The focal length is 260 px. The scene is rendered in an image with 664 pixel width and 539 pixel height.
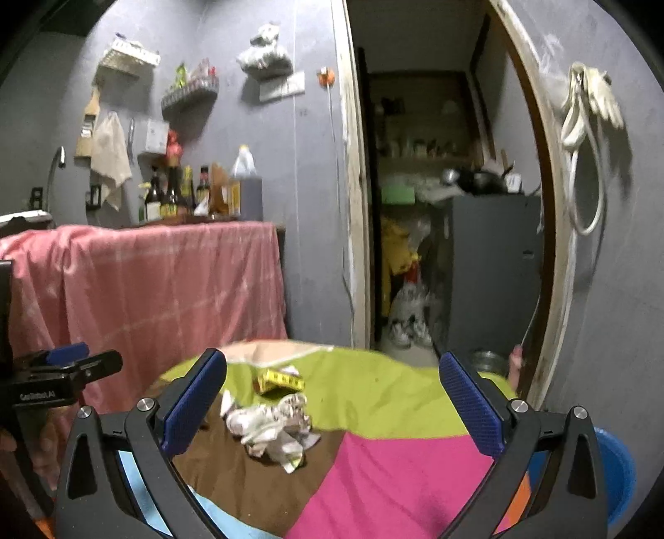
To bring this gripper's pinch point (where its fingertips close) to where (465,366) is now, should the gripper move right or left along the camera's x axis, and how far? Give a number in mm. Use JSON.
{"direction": "right", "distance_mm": 55}

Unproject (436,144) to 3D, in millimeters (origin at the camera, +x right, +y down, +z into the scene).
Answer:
(850, -1041, 1699)

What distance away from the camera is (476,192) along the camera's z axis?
3.630 feet

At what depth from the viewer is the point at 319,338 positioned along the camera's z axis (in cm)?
83.5

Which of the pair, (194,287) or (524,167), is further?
(524,167)

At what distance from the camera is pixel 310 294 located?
81.3cm

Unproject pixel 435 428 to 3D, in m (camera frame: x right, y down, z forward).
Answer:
(0.114, 0.163, 0.222)

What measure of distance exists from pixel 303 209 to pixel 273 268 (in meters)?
0.21

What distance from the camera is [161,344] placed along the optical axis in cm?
35.0

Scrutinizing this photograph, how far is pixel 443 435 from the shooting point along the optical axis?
207 mm

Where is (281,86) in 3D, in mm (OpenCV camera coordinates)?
(-167, -662, 695)

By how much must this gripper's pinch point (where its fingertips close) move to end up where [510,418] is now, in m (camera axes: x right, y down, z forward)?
(0.058, 0.010, -0.072)

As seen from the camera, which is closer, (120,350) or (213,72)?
(120,350)

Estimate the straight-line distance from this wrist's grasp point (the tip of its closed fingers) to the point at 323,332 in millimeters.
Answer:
714

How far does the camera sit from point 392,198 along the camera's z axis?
1.76 metres

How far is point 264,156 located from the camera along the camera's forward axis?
0.77 metres

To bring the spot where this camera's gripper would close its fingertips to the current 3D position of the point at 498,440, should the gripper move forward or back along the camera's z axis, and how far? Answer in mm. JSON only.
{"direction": "back", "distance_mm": 75}

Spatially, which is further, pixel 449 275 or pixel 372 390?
pixel 449 275

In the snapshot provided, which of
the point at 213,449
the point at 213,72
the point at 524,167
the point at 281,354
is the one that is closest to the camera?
the point at 213,449

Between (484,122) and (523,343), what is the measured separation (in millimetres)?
1566

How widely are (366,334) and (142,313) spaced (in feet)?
2.19

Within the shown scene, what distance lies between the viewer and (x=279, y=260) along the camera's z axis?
0.74 meters

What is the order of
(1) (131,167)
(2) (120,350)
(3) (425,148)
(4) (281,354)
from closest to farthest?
1. (2) (120,350)
2. (4) (281,354)
3. (1) (131,167)
4. (3) (425,148)

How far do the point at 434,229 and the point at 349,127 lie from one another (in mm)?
923

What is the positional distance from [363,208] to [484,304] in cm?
73.0

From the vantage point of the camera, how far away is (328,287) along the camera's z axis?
2.610ft

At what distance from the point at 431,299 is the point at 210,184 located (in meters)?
1.33
